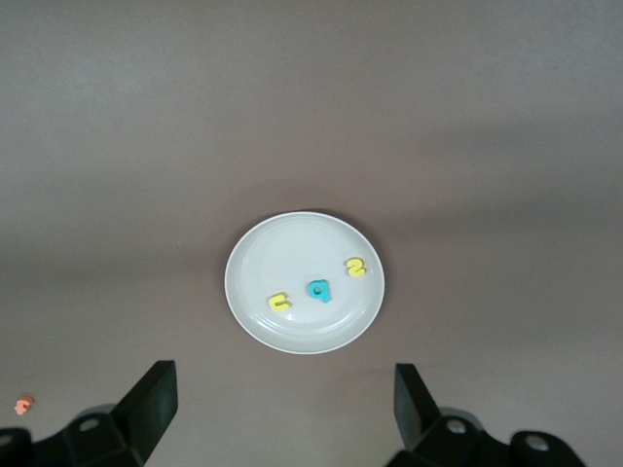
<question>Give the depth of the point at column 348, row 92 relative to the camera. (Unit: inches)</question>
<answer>16.2</answer>
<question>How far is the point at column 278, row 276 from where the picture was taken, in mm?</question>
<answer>487</answer>
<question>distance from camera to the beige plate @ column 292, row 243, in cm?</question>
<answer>47.1</answer>
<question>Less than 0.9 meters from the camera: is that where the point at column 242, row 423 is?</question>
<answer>Yes.</answer>
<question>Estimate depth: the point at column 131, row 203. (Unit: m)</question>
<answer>0.461</answer>
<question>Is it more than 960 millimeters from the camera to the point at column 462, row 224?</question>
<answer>No.</answer>
